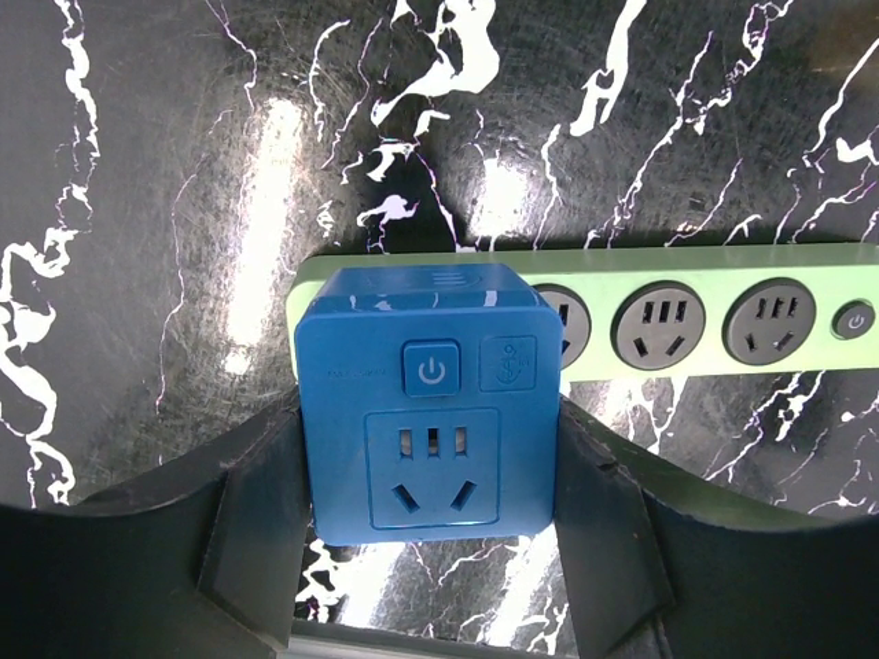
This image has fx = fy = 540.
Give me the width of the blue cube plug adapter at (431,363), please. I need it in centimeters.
about 5.8 centimeters

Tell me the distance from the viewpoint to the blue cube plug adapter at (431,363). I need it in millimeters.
about 118 millimeters

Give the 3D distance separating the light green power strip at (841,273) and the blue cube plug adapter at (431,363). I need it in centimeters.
about 17.7 centimeters

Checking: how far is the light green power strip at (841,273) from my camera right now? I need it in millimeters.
about 201 millimeters

